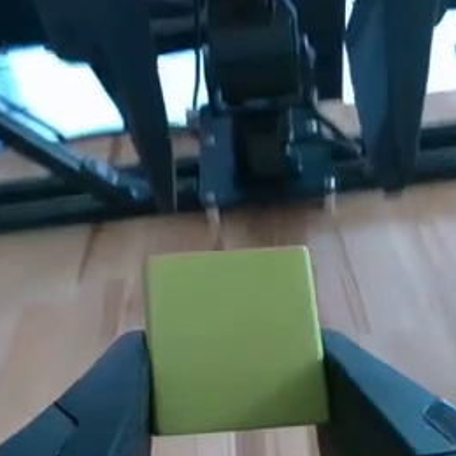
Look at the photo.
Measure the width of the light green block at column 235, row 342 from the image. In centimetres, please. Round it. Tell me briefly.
The light green block at column 235, row 342: about 3cm.

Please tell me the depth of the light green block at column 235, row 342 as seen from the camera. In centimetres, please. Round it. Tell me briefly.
Around 10cm.

